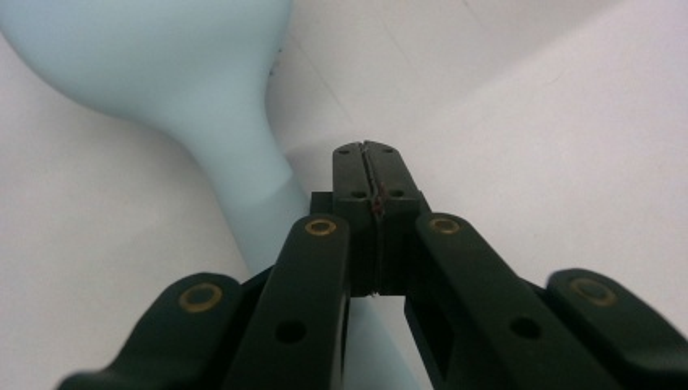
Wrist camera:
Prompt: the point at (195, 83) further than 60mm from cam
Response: Yep

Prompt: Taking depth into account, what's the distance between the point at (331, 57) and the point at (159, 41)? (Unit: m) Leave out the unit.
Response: 0.056

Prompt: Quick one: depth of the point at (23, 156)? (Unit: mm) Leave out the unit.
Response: 111

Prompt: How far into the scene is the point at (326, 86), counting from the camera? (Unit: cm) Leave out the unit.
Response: 12.0

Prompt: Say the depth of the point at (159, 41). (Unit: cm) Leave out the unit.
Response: 8.2

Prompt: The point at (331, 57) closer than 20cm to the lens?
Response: Yep

